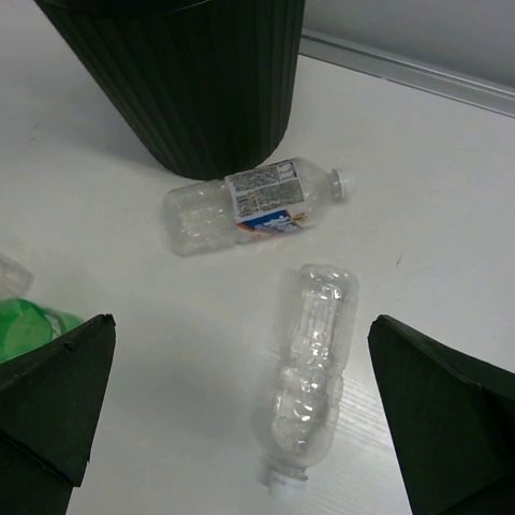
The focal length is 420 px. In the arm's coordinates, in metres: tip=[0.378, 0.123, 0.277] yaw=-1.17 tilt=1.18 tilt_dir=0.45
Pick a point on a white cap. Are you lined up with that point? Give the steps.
White cap: pixel (285, 488)
Where the gripper would land if lowered vertically: (273, 374)
Offset right in the image: about 0.010 m
Offset up in the image: about -0.098 m
Image right, in the arm's axes = (cos(yaw), sin(yaw)) = (cos(-1.17), sin(-1.17)) = (0.390, -0.921)
Image up, in the arm's axes = (-sin(yaw), cos(yaw)) = (0.921, 0.390)
Move = offset right * image right + offset up * image up = 0.010 * (0.390, -0.921) + (-0.098) * (0.921, 0.390) = (-0.086, -0.047) m
Target = tip + move = (0.378, 0.123) + (-0.086, -0.047) = (0.292, 0.076) m
Length of the move = sqrt((-0.086)^2 + (-0.047)^2) = 0.098 m
Lined up (within 0.02 m)? 0.098 >= 0.02, so no
